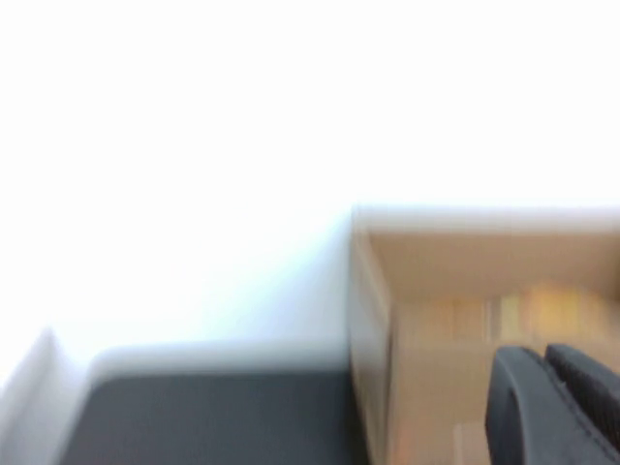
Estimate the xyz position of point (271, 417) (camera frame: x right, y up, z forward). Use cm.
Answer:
(-3.6, -18.3, 60.5)

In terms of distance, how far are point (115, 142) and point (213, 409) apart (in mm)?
291

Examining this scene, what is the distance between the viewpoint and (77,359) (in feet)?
2.17

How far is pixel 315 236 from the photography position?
0.64 m

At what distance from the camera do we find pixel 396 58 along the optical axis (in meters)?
0.58

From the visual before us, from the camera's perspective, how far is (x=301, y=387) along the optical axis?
65.5 cm

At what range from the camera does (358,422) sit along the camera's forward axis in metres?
0.60

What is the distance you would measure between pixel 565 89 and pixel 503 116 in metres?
0.07

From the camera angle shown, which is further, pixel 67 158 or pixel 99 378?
pixel 99 378

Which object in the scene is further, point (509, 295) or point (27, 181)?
point (509, 295)

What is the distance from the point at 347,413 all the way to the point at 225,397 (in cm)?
13.2

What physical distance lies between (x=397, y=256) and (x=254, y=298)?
166 mm

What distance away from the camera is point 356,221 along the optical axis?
63.1 centimetres

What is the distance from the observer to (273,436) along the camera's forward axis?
0.58 meters

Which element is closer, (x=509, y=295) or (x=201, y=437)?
(x=201, y=437)

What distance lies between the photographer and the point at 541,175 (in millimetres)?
627

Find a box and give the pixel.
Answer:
(436, 321)

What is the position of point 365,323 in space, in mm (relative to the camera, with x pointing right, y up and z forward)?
(54, -76, 537)
